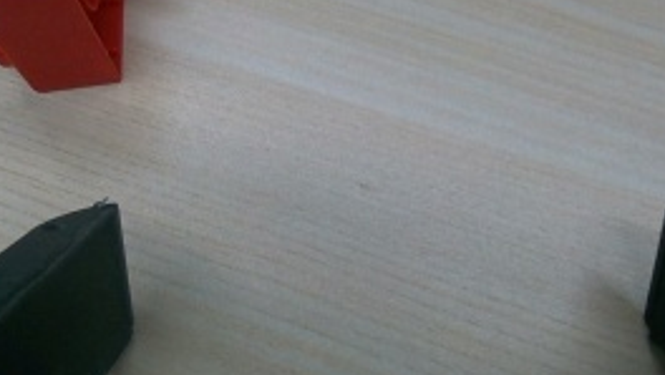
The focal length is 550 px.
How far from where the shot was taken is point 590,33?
128 millimetres

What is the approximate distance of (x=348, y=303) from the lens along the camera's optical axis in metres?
0.10

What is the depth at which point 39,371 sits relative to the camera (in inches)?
2.44

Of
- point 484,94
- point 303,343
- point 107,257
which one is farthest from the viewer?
point 484,94

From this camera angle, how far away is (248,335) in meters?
0.10

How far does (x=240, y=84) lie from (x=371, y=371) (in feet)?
0.22

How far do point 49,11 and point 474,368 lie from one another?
0.10 metres

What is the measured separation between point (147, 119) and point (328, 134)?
0.128 feet

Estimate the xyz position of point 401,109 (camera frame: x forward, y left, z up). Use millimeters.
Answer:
(118, -15, 17)

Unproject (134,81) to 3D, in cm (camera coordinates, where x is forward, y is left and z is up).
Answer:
(12.3, 4.4, 2.4)

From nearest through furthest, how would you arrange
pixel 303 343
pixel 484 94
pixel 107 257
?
pixel 107 257 → pixel 303 343 → pixel 484 94

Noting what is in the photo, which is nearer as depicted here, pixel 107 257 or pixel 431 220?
pixel 107 257

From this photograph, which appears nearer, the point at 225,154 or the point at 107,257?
the point at 107,257

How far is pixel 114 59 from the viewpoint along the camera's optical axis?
0.12 meters

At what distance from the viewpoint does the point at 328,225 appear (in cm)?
10.6

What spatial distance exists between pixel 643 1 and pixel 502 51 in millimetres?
41

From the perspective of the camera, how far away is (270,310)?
0.10 m

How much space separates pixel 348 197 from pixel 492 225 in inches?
1.12

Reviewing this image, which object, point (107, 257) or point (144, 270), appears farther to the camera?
point (144, 270)

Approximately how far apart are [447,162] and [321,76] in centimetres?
3.4

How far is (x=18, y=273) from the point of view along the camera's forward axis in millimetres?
62

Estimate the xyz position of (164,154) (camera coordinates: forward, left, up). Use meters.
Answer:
(0.114, 0.035, 0.007)

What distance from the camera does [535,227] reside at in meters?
0.10
